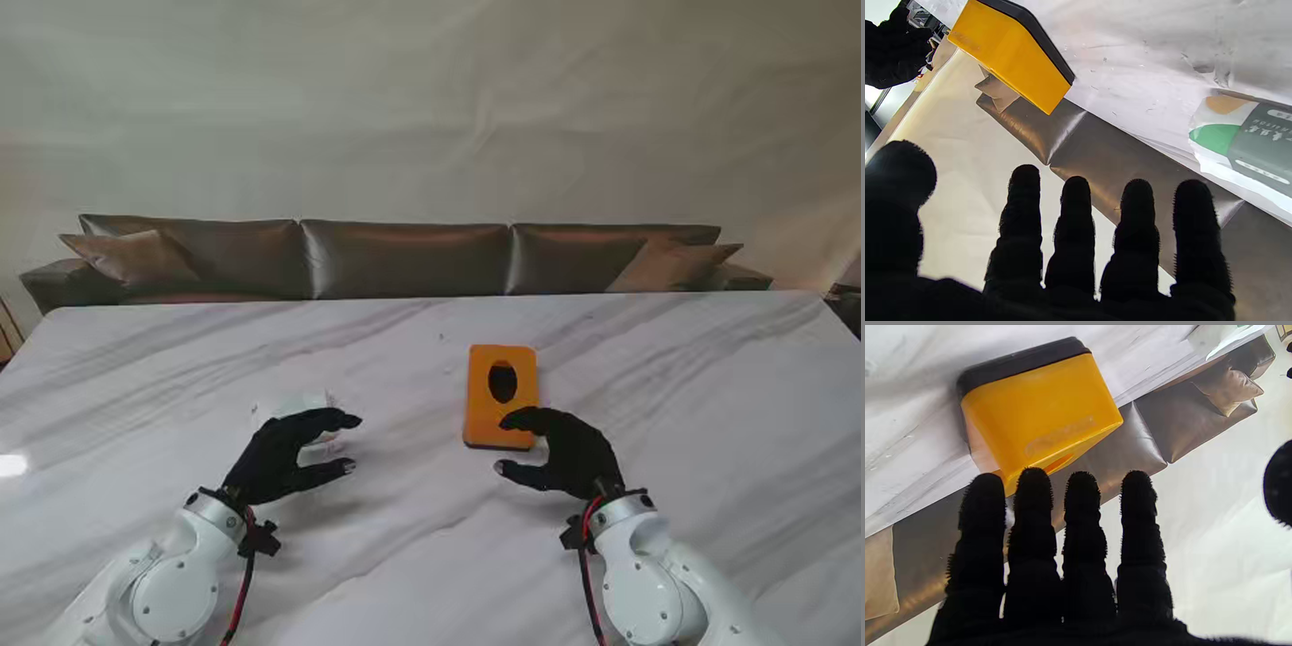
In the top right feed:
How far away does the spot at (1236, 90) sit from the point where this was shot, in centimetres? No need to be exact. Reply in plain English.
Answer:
The spot at (1236, 90) sits about 18 centimetres away.
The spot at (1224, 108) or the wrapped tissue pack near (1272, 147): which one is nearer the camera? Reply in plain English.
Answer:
It's the wrapped tissue pack near (1272, 147).
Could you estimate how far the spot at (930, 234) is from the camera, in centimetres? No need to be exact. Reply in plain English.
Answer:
I'd estimate 71 centimetres.
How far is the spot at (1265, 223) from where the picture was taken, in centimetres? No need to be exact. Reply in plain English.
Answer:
Maybe 44 centimetres.
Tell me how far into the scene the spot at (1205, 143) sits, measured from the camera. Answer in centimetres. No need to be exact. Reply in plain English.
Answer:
Roughly 18 centimetres from the viewpoint.
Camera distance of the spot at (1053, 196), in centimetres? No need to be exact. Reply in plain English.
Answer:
Approximately 60 centimetres.
